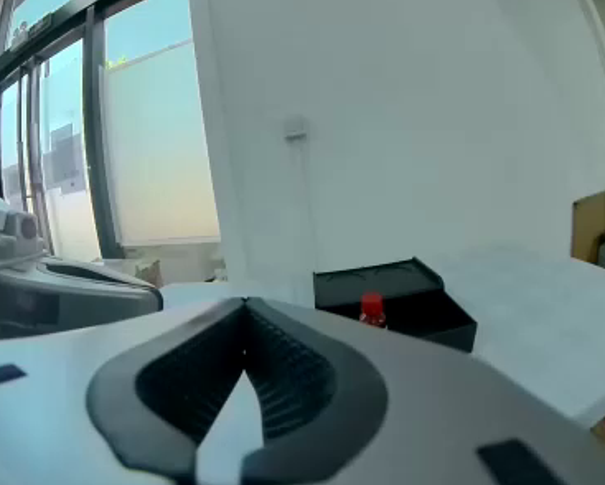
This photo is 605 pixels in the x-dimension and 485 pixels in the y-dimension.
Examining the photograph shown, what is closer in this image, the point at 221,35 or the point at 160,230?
the point at 221,35

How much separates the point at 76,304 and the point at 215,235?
128.2 centimetres

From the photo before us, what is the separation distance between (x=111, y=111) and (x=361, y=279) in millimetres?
1682

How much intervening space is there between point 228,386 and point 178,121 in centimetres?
142.8

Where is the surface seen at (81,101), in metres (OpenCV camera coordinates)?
(-1.486, -0.888, 1.086)

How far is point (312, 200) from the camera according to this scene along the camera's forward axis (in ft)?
3.108

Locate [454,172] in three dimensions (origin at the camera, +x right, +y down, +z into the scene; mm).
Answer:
(602, -243, 907)

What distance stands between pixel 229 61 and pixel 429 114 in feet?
2.701

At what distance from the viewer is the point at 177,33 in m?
1.005

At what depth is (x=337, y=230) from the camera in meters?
0.976

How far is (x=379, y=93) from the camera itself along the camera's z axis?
82.9 centimetres

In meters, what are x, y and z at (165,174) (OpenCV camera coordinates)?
(-0.773, -0.366, 1.236)

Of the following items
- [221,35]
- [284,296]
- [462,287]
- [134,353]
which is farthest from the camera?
[221,35]

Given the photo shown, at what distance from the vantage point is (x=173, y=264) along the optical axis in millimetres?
1448

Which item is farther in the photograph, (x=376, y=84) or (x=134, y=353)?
(x=376, y=84)

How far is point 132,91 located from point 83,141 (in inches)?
20.14

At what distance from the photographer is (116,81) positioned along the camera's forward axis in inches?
42.25

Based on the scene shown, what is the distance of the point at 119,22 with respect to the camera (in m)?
0.955

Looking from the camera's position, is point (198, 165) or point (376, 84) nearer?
point (376, 84)

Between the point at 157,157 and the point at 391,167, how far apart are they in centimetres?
122.2

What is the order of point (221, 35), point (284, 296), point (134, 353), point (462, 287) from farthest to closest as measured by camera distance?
point (221, 35) > point (284, 296) > point (462, 287) > point (134, 353)

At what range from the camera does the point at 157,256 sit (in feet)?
4.663

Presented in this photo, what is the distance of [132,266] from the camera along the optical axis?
3.563 ft
